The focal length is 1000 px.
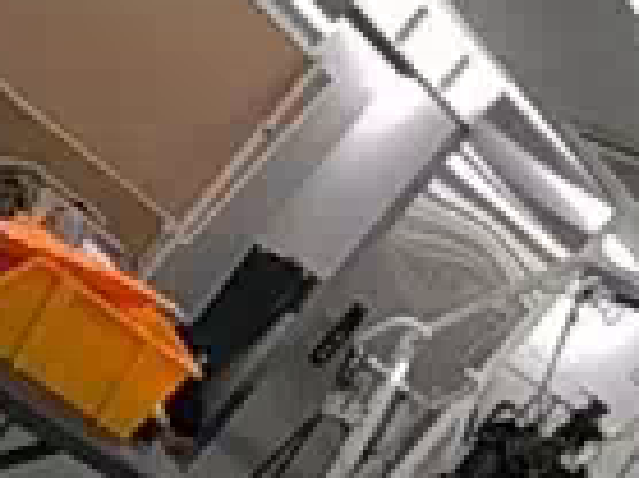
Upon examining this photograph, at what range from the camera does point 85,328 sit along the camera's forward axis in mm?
1386

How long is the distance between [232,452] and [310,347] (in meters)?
0.64

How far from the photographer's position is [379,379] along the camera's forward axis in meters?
3.74

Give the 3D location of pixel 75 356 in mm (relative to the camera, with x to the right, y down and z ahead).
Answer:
(-352, 168, 1396)

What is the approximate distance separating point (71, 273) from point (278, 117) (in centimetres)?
261.0

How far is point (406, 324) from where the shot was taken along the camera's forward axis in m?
3.70

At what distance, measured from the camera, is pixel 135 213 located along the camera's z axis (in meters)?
3.78

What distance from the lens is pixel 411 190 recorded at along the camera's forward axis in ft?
16.29

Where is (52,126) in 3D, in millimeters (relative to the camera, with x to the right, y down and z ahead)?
(-973, -407, 3522)

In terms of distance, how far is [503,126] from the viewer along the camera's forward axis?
17.053 ft

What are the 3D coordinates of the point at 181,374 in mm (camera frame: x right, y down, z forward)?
(-209, 201, 1468)

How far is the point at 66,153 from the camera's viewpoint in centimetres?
357.7

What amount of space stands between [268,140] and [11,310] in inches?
105.96

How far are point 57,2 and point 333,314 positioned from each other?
2.18 m

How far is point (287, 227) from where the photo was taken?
575.8 centimetres

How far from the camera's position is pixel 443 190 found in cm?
507.7
